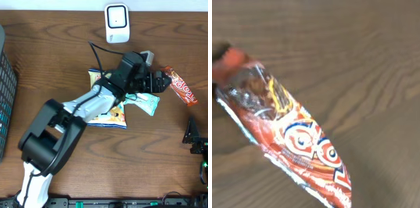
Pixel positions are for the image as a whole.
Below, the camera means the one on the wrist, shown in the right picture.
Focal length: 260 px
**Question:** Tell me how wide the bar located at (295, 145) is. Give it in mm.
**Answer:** 47 mm

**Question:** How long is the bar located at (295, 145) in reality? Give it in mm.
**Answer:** 165 mm

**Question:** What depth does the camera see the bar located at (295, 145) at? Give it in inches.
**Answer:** 7.9 in

